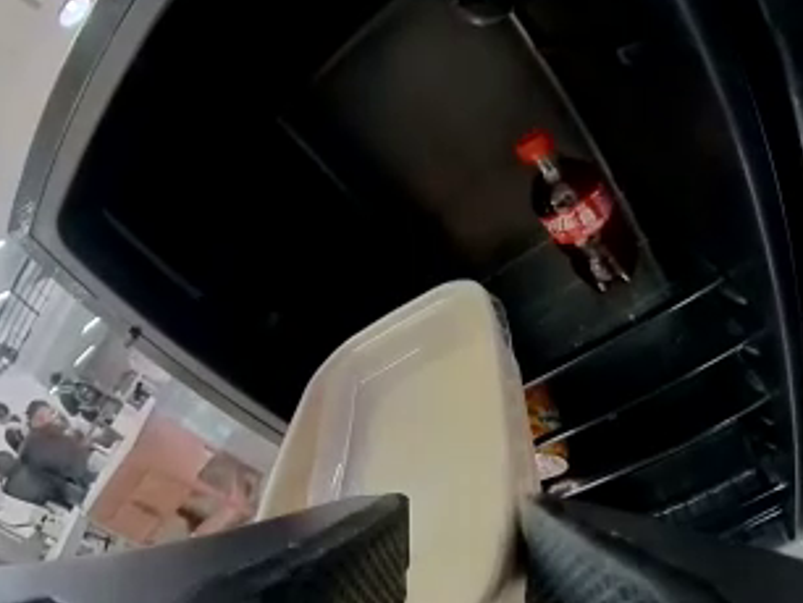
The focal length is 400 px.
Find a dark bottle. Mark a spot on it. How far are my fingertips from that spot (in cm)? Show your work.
Where the fingertips would meet: at (435, 491), depth ≈ 10.7 cm
Dark bottle: at (573, 200), depth ≈ 32.1 cm
Ahead = object depth - fingertip depth = 32.1 - 10.7 = 21.4 cm
Right of the fingertips ≈ 10.2 cm
Down from the fingertips ≈ -14.1 cm
Total distance = √(ahead² + right² + down²) = √(21.4² + 10.2² + (-14.1)²) = 27.6 cm
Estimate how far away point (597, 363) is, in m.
0.389
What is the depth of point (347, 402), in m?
0.190
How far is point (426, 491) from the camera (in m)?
0.143
